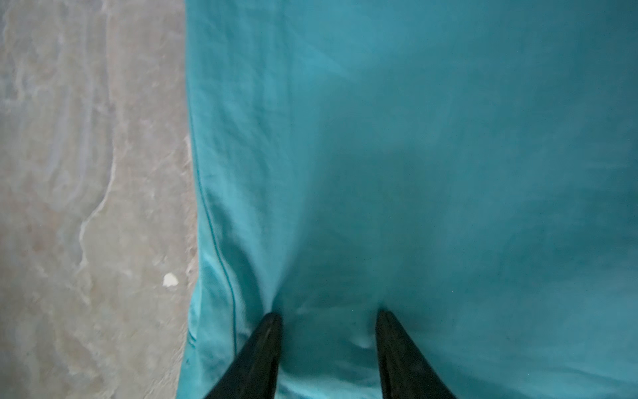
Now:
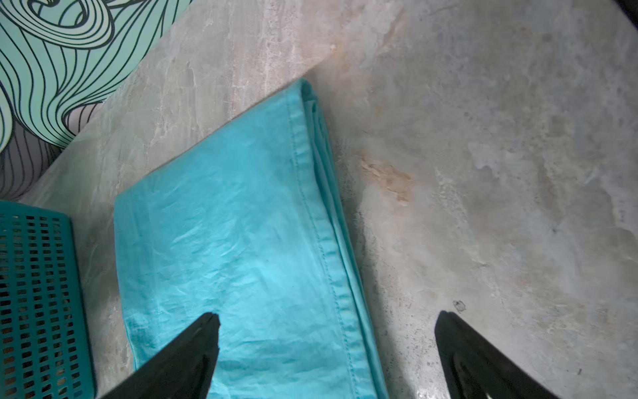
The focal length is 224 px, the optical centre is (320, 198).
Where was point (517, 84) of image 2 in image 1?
out of view
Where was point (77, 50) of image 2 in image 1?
out of view
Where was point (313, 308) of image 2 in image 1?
out of view
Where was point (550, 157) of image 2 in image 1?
out of view
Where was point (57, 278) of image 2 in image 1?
out of view
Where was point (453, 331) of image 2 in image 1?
on the gripper
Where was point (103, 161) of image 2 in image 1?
out of view
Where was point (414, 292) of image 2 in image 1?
out of view
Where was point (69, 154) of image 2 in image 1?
out of view
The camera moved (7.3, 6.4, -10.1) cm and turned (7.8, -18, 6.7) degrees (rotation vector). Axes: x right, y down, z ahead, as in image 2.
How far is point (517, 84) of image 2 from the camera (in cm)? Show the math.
Same point in image 1: out of view, so can't triangulate
Depth ≈ 13.4 cm
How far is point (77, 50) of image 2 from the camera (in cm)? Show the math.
Same point in image 1: out of view, so can't triangulate
Depth ≈ 33.0 cm
